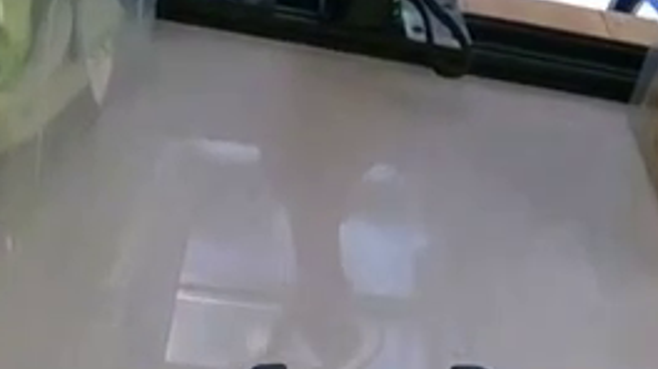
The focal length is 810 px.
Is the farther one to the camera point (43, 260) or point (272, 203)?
point (272, 203)

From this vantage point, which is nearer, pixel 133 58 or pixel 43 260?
pixel 43 260

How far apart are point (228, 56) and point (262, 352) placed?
28.3 centimetres

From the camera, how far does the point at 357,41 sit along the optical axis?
2.051ft

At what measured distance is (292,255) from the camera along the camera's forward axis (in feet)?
1.403

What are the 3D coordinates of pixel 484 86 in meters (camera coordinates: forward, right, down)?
(0.632, 0.118, -0.074)

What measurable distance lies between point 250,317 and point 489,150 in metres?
0.242

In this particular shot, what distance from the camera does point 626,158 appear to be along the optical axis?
586 mm

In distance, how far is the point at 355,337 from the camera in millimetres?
387

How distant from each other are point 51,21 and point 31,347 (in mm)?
148

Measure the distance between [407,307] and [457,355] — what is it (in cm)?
3.7

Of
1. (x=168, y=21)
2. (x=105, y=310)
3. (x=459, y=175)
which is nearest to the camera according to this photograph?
(x=105, y=310)

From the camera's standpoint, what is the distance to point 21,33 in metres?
0.354

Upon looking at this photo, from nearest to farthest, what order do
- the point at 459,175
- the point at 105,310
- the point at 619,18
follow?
the point at 105,310 < the point at 459,175 < the point at 619,18

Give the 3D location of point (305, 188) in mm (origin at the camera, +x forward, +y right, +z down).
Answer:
(478, -14, 3)

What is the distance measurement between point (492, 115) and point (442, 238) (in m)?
0.162

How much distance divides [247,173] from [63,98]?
0.369ft

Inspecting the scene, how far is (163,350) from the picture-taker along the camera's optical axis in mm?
356

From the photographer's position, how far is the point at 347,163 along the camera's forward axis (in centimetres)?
51.0

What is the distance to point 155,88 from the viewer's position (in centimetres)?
53.6

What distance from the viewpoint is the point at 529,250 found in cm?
47.3

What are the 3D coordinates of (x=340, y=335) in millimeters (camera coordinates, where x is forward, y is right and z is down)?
(386, 5, 73)

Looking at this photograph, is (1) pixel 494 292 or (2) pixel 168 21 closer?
(1) pixel 494 292
